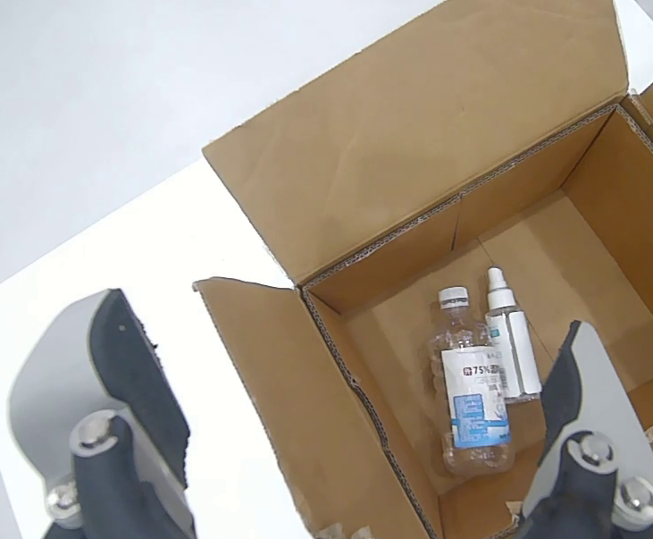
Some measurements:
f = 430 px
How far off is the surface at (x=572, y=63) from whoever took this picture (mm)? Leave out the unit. 308
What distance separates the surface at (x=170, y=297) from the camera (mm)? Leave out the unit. 546
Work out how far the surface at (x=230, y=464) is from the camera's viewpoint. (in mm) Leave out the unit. 480
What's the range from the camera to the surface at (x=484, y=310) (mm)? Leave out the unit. 455
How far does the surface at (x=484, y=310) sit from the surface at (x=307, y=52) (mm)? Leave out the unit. 1156
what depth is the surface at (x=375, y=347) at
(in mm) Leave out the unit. 472
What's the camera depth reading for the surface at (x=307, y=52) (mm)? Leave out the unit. 1344
